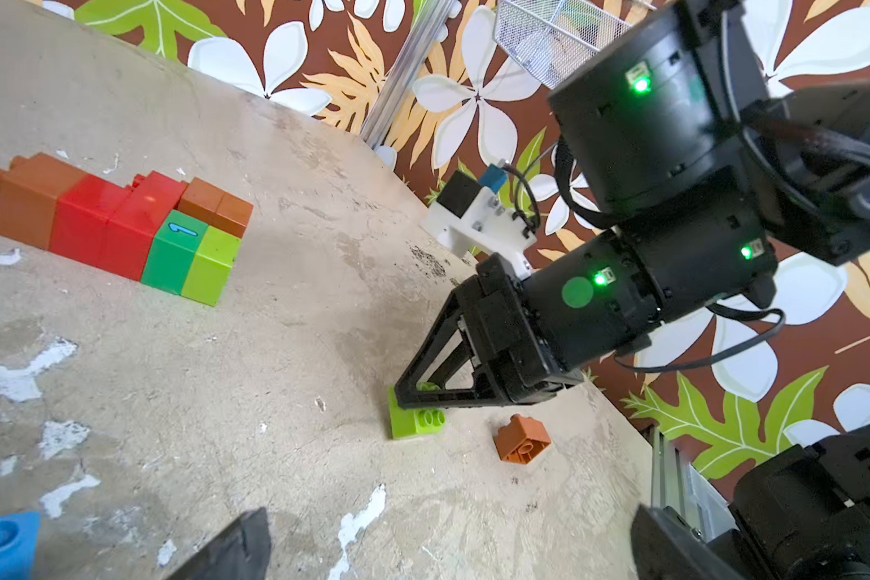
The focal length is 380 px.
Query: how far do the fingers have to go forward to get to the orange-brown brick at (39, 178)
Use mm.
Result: Approximately 130 mm
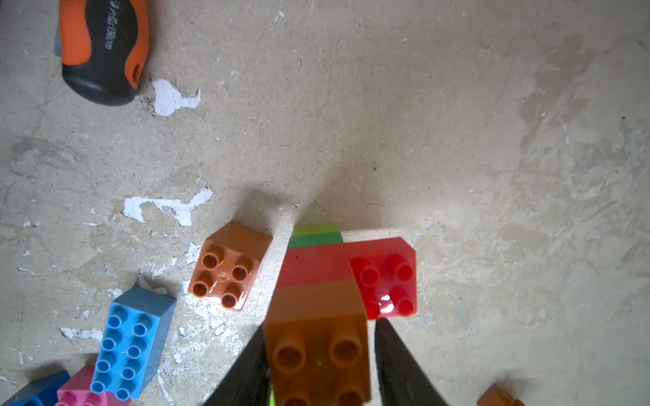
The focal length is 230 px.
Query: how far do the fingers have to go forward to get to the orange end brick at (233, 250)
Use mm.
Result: Approximately 37 mm
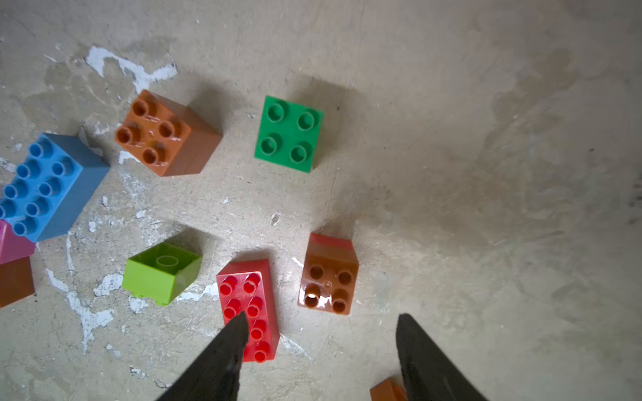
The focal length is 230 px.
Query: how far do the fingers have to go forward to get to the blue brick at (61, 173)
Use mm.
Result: Approximately 72 mm
